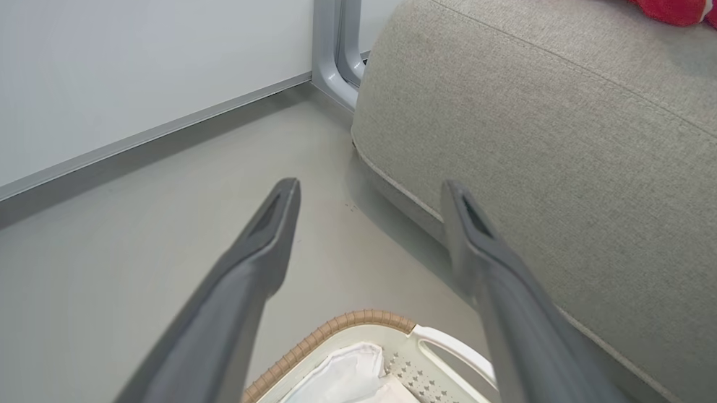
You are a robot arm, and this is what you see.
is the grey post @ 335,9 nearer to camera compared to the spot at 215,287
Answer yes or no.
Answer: no
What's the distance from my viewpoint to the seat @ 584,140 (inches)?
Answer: about 11.6 in
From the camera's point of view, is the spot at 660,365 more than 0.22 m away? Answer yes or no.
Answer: yes
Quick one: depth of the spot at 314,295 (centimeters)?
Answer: about 48.5 cm
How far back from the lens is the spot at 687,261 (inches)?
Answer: about 10.7 in
